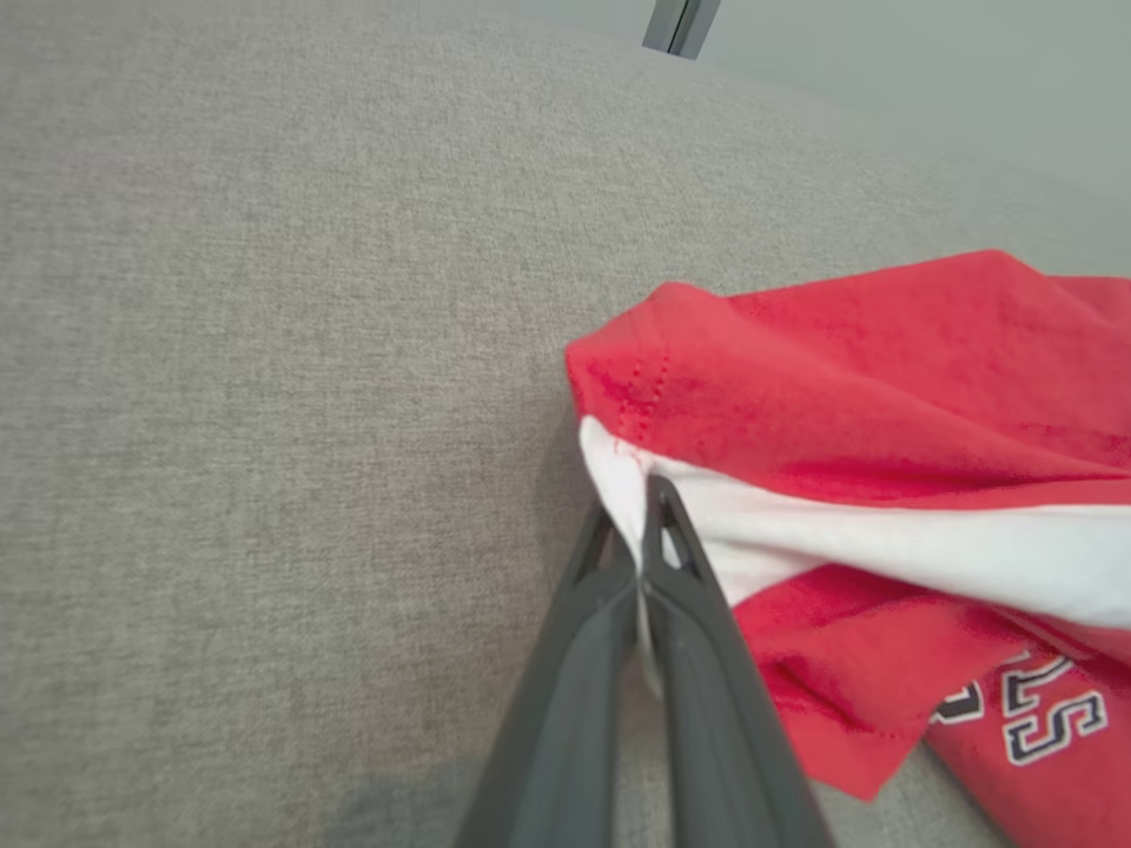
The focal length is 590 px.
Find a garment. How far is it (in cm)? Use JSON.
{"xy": [1022, 528], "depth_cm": 13.4}
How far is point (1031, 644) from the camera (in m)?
0.14
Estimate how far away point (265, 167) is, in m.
0.16
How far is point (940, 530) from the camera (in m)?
0.13
